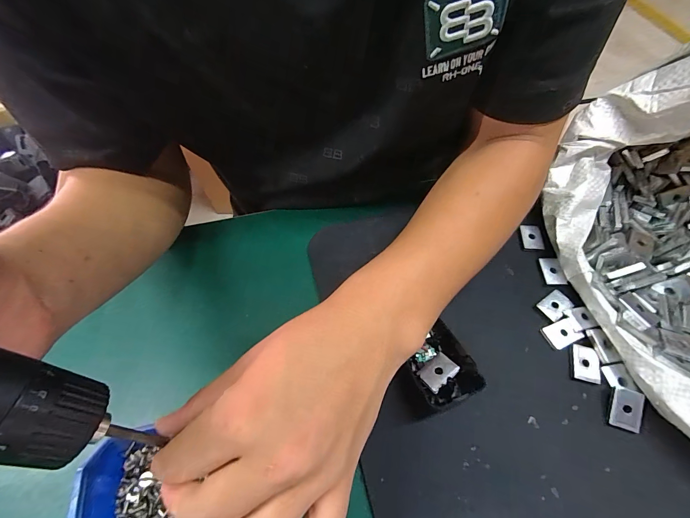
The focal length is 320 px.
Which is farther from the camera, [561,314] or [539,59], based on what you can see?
[561,314]

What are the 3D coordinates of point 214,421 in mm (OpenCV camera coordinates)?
(-53, 66, 132)

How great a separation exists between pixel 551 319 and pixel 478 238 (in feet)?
0.422

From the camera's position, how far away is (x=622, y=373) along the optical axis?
25.7cm

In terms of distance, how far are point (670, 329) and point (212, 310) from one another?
380 millimetres

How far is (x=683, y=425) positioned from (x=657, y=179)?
0.237m

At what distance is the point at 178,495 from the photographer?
0.491ft

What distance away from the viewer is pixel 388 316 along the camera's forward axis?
17.5cm

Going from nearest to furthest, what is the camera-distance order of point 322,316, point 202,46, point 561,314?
point 322,316
point 202,46
point 561,314

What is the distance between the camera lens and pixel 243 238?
338 millimetres

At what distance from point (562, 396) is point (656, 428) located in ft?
0.202

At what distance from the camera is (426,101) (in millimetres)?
221

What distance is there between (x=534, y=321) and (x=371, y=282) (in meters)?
0.183

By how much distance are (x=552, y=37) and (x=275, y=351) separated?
0.770ft

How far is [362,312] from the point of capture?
0.174m

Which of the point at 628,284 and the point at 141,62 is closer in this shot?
the point at 141,62

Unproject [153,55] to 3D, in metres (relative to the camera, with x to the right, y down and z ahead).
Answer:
(-0.116, -0.123, 0.195)

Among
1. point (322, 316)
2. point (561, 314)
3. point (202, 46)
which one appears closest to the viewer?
point (322, 316)

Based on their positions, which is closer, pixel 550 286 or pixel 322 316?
pixel 322 316

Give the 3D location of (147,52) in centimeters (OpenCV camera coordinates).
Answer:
(-11.8, -12.3, 19.2)

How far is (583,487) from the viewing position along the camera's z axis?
22.5 cm

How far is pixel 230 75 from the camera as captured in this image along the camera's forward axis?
211 millimetres

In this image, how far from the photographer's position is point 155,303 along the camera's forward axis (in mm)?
303
